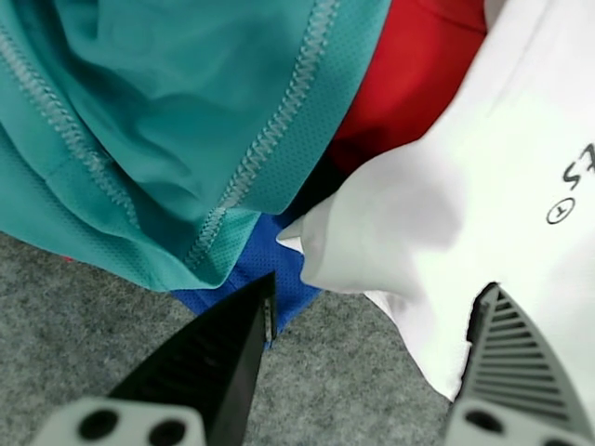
(1) I need to know which of the red shirt at 418,64 and the surface at 314,404 is farther from the camera.
Solution: The surface at 314,404
(2) If I drew a straight line from the red shirt at 418,64 to the surface at 455,57, how long would it be? (Unit: m)
Solution: 0.011 metres
(3) Which is at less depth: the teal shirt at 187,120 or the surface at 328,378?
Solution: The teal shirt at 187,120
(4) Distance of the surface at 455,57 from the lens? (Unit: m)
Solution: 0.112 metres
(5) At what distance from the camera does the surface at 388,432 appear? (Unit: m)
Solution: 0.169 metres
(6) Roughly how far is the teal shirt at 187,120 from the surface at 388,432 in the actual scene? (Unit: m)
Solution: 0.141 metres
